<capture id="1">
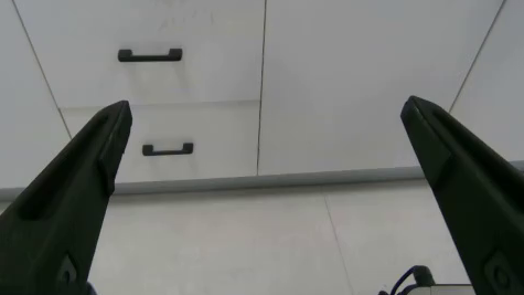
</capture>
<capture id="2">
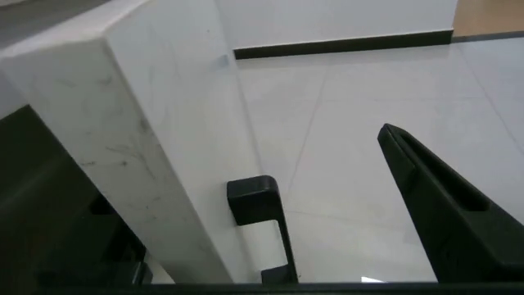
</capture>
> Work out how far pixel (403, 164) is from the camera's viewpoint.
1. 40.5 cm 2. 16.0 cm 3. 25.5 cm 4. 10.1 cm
4
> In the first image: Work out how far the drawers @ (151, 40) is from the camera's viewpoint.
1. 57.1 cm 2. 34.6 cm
1
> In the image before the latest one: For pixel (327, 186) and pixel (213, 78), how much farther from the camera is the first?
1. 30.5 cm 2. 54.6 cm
1
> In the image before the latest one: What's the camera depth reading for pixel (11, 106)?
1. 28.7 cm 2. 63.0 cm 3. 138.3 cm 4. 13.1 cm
2
